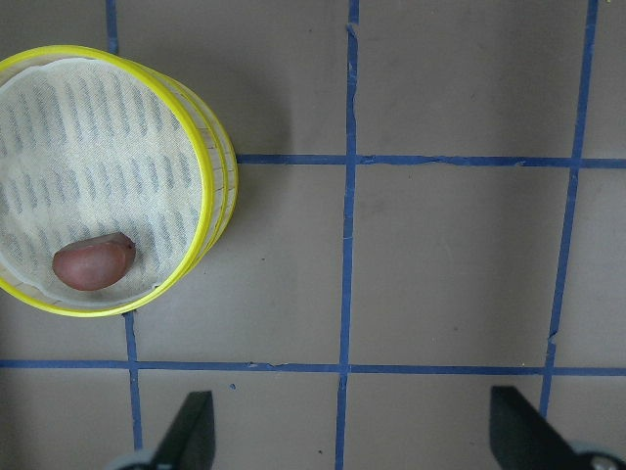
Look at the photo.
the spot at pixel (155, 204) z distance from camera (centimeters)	40.0
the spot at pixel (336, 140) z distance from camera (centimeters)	47.4
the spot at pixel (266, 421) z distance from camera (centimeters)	54.4
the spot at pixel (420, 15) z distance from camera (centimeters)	44.7
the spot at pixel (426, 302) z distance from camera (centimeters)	51.0
